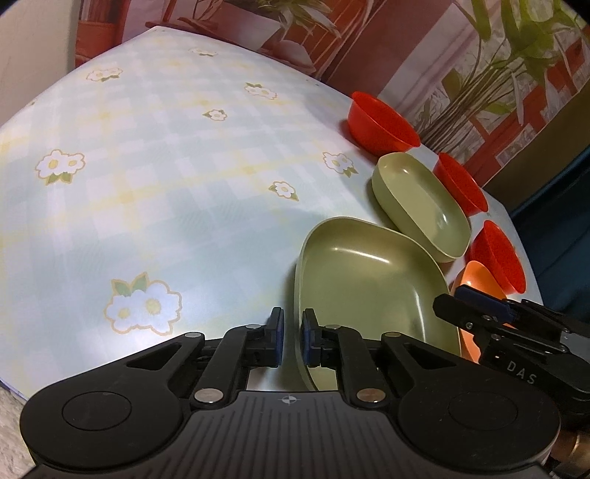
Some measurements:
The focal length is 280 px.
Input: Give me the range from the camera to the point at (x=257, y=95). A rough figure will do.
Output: 13 inches
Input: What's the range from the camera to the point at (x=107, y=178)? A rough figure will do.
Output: 7 inches
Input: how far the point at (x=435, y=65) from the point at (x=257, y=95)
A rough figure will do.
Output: 17 inches
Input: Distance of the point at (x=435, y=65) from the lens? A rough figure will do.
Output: 17 inches
